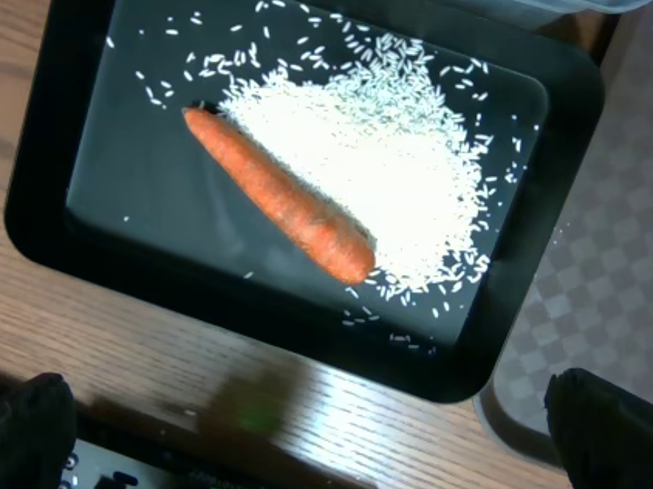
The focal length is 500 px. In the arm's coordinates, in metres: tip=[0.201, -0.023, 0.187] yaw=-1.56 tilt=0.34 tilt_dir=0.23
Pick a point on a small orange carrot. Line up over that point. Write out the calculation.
Small orange carrot: at (319, 228)
Where the gripper would land: (329, 244)
Error right in the picture ≈ -0.006 m
Error up in the picture ≈ 0.008 m
Picture right, in the arm's axes = (cos(yaw), sin(yaw)) = (cos(-1.56), sin(-1.56)) = (0.011, -1.000)
Picture up, in the arm's axes = (-sin(yaw), cos(yaw)) = (1.000, 0.011)
Move = error right × picture right + error up × picture up = -0.006 × (0.011, -1.000) + 0.008 × (1.000, 0.011) = (0.008, 0.006) m
New position = tip + move = (0.201, -0.023) + (0.008, 0.006) = (0.209, -0.017) m
Distance to move = √(0.008² + 0.006²) = 0.010 m
Lined up already (within 0.02 m)? 0.010 < 0.02, so yes
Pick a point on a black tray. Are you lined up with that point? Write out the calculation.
Black tray: at (112, 166)
Where the gripper would land: (329, 244)
Error right in the picture ≈ -0.131 m
Error up in the picture ≈ 0.038 m
Picture right, in the arm's axes = (cos(yaw), sin(yaw)) = (cos(-1.56), sin(-1.56)) = (0.011, -1.000)
Picture up, in the arm's axes = (-sin(yaw), cos(yaw)) = (1.000, 0.011)
Move = error right × picture right + error up × picture up = -0.131 × (0.011, -1.000) + 0.038 × (1.000, 0.011) = (0.037, 0.131) m
New position = tip + move = (0.201, -0.023) + (0.037, 0.131) = (0.238, 0.108) m
Distance to move = √(0.037² + 0.131²) = 0.136 m
Lined up (within 0.02 m)? 0.136 ≥ 0.02, so no
